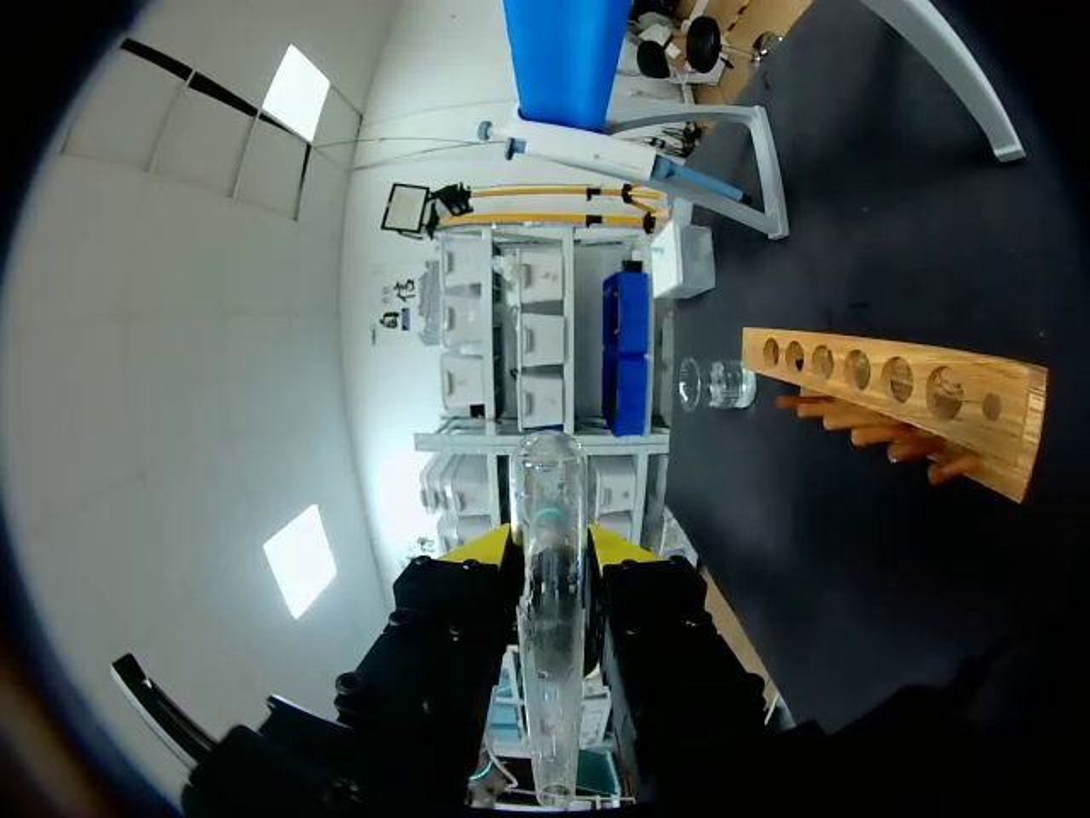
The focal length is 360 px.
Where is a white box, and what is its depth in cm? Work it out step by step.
Pixel: (539, 331)
Edges: (541, 316), (541, 365)
Span in pixels = 365 - 316 = 49 px
Actual span ~ 24.4 cm
Depth = focal length * actual span / span in pixels = 360 * 24.4 / 49 = 179.3 cm
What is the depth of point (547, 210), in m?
2.136
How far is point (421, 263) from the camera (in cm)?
227.1
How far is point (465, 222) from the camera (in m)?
1.599
